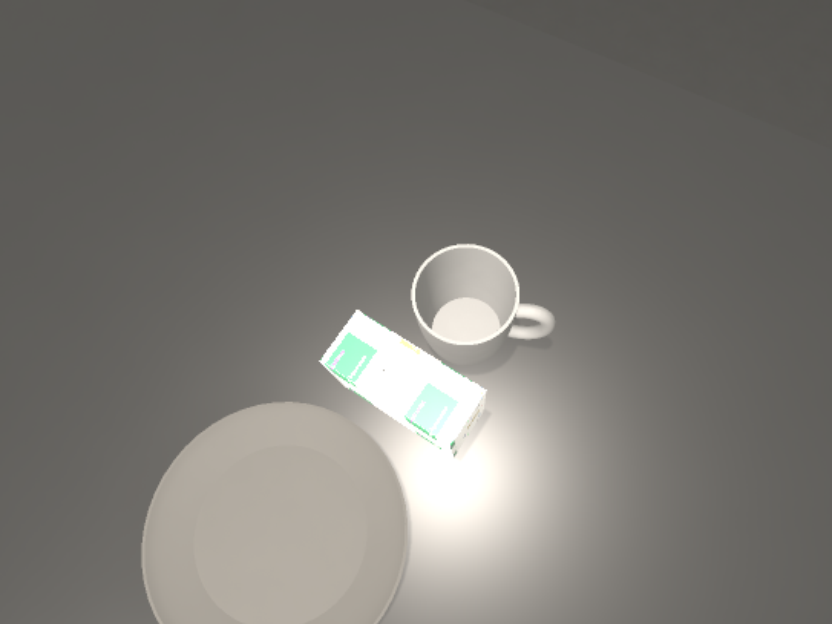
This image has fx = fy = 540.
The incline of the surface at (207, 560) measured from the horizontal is 0 degrees.
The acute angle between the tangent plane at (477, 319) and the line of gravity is 90 degrees.
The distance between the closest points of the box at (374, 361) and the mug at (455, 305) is 1 cm.
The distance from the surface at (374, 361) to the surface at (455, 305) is 11 cm.
